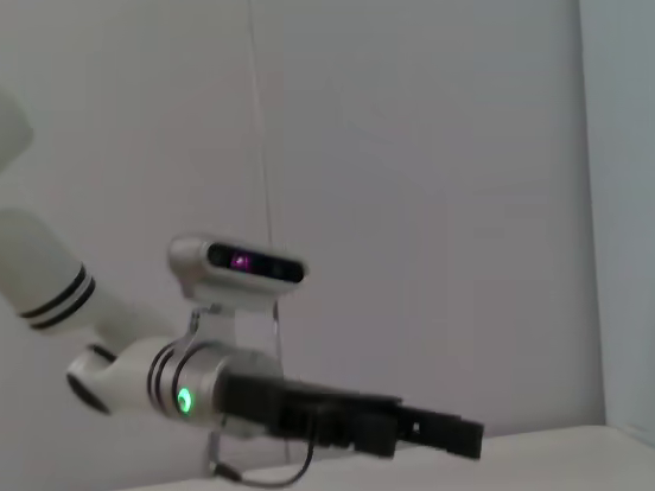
What's the spatial distance between the spot at pixel (616, 401) and the spot at pixel (271, 87)?
1: 540 mm
2: 301 mm
-> 1
What's the spatial distance between the spot at pixel (186, 444) and the spot at pixel (71, 172)?
1: 46 mm
2: 159 mm
3: 294 mm
4: 86 mm
-> 3
What's the spatial distance between the spot at pixel (131, 155) and the spot at pixel (7, 4)?
1: 81 mm
2: 176 mm
3: 829 mm
4: 382 mm
-> 2
distance camera the spot at pixel (71, 172)
1: 1081 mm
2: 700 mm
3: 453 mm
4: 1669 mm
-> 2
Range to the spot at pixel (7, 4)?
1: 1075 mm
2: 686 mm
-> 2
Between the spot at pixel (49, 248) and the spot at pixel (616, 401), what's closest to the camera?
1: the spot at pixel (49, 248)
2: the spot at pixel (616, 401)
-> 1
Say the depth of the spot at pixel (131, 155).
1: 1049 mm
2: 710 mm
3: 325 mm
4: 480 mm
-> 2
